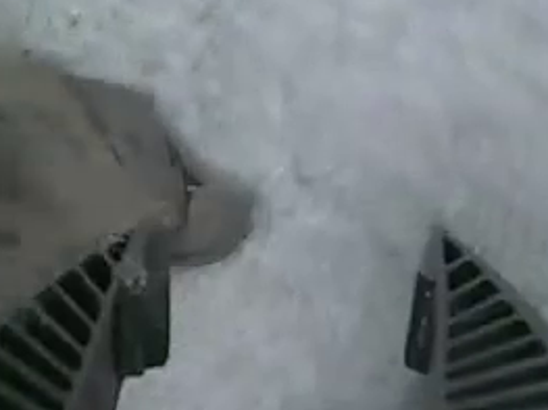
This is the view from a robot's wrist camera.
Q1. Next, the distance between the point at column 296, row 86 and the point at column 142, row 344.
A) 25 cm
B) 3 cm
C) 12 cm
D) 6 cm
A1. A

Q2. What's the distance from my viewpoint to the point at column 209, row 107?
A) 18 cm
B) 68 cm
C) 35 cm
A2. C

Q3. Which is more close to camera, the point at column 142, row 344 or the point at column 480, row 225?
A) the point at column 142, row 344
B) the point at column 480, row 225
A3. A

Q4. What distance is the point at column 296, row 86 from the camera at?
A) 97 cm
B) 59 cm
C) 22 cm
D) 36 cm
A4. D

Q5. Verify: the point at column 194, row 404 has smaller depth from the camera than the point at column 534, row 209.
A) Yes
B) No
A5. A

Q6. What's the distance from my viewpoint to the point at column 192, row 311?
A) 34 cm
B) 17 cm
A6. A

